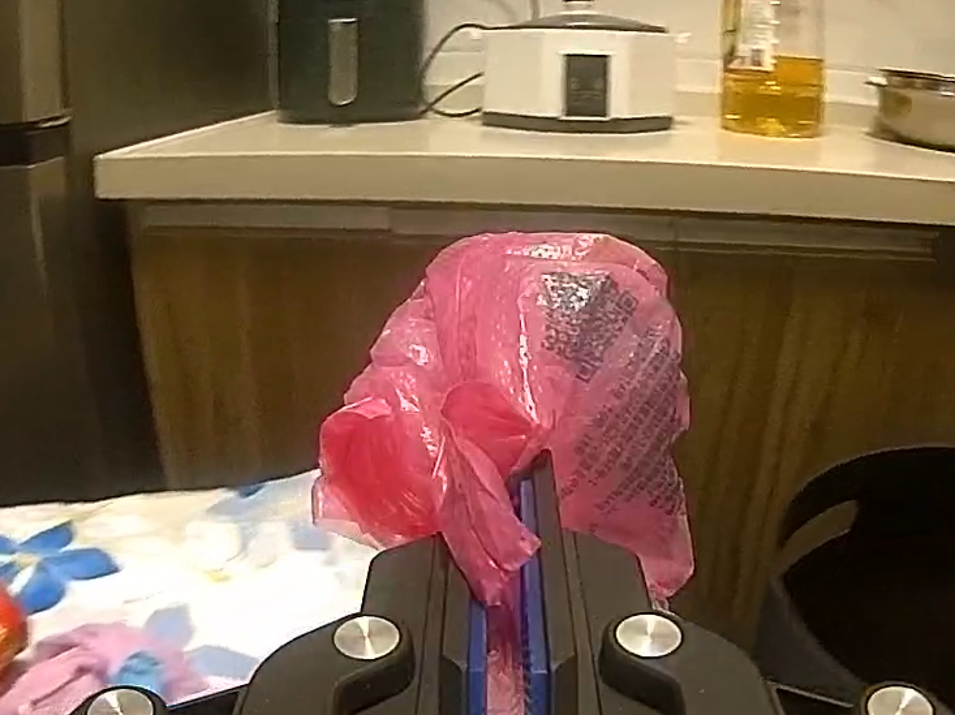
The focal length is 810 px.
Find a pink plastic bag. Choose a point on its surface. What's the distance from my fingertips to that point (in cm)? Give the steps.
Where the fingertips would meet: pixel (503, 495), depth ≈ 13.1 cm
Pink plastic bag: pixel (527, 341), depth ≈ 12.7 cm
Ahead = object depth − fingertip depth = 12.7 − 13.1 = -0.4 cm
Right of the fingertips ≈ 0.4 cm
Down from the fingertips ≈ -2.6 cm
Straight-line distance = √(ahead² + right² + down²) = √((-0.4)² + 0.4² + (-2.6)²) = 2.7 cm
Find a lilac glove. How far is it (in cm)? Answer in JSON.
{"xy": [71, 664], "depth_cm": 25.9}
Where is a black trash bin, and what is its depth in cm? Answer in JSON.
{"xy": [925, 594], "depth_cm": 38.2}
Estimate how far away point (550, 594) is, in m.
0.087
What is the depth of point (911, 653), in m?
0.382
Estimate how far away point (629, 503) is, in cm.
12.3
